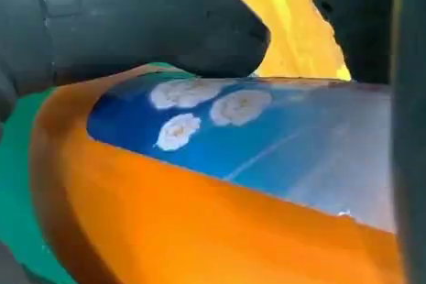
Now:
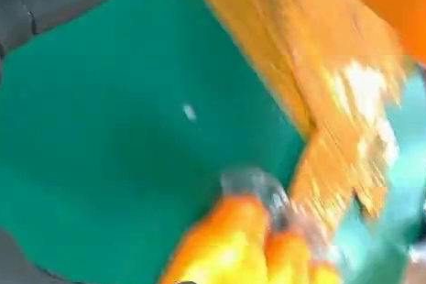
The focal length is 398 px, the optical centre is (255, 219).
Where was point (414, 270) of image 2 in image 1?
out of view
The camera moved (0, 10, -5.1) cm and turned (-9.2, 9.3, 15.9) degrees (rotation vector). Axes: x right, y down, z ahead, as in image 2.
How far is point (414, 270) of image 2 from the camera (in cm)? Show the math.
In image 1: out of view, so can't triangulate
Estimated depth ≈ 82.6 cm
